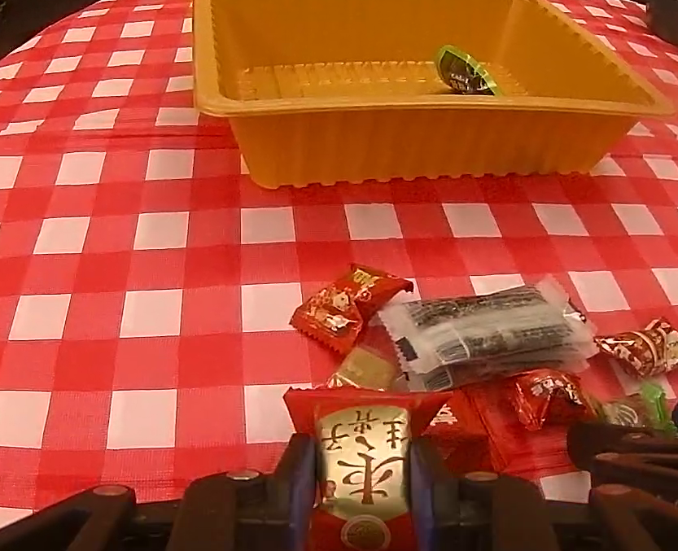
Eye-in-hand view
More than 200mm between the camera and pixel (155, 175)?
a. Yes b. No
a
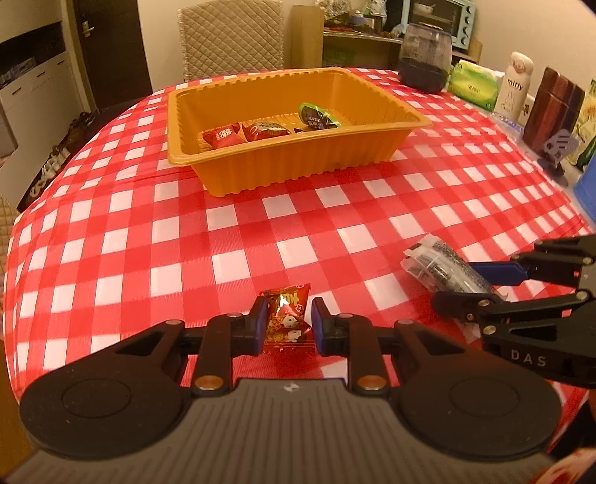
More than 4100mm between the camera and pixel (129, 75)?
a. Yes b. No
b
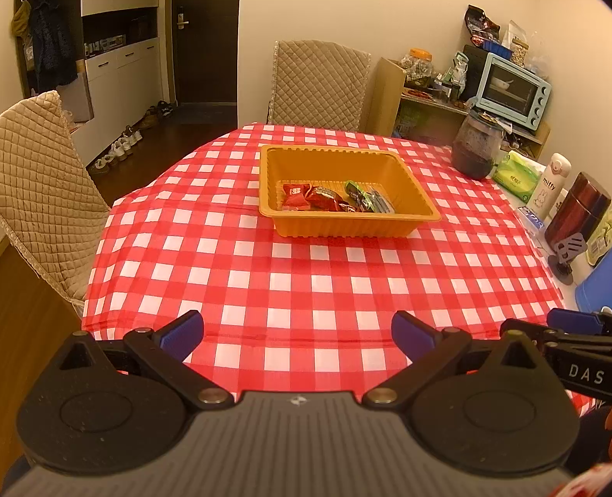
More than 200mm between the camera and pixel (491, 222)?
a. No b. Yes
b
